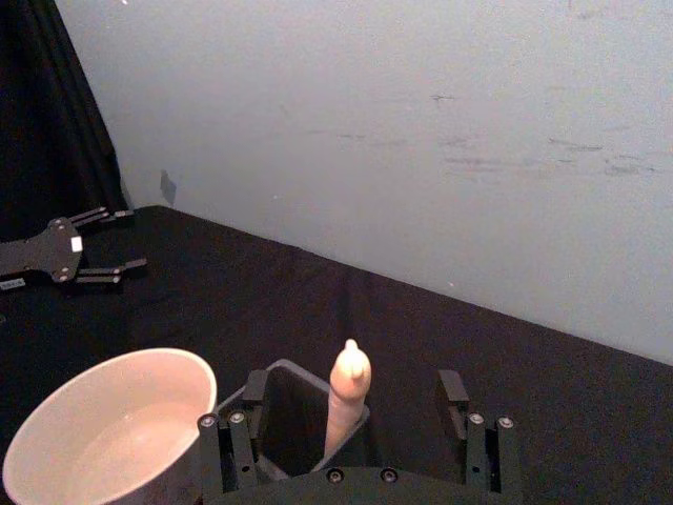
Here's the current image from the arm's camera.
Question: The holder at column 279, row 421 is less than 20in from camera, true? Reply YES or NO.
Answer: YES

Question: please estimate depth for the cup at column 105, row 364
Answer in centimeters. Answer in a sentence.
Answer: The estimated depth of the cup at column 105, row 364 from the camera is 32.6cm.

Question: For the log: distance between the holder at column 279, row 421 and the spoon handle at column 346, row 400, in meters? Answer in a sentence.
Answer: The direct distance between the holder at column 279, row 421 and the spoon handle at column 346, row 400 works out to 0.084m.

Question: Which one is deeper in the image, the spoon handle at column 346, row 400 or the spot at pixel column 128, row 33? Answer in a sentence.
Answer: Comparing the spot at pixel column 128, row 33 with the spoon handle at column 346, row 400, the object at greater depth is the spot at pixel column 128, row 33.

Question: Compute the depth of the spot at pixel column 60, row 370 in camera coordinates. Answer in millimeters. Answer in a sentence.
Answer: The camera is separated from the spot at pixel column 60, row 370 by 436mm.

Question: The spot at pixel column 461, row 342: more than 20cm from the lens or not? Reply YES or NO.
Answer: YES

